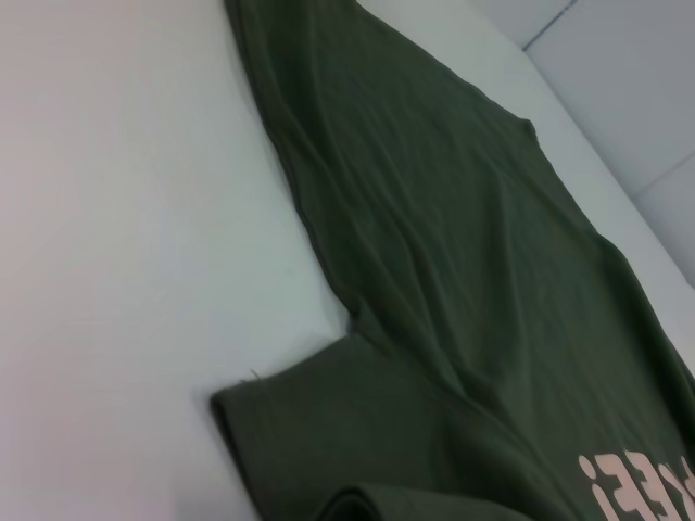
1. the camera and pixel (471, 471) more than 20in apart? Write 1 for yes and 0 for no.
0
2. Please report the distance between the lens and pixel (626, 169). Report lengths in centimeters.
It's 112.4cm away.
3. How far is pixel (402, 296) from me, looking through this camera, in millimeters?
327mm or so.
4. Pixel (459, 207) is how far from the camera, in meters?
I'd estimate 0.486m.
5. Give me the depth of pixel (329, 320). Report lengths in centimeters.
Looks like 28.4cm.
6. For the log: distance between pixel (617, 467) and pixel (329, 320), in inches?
Straight line: 8.2in.
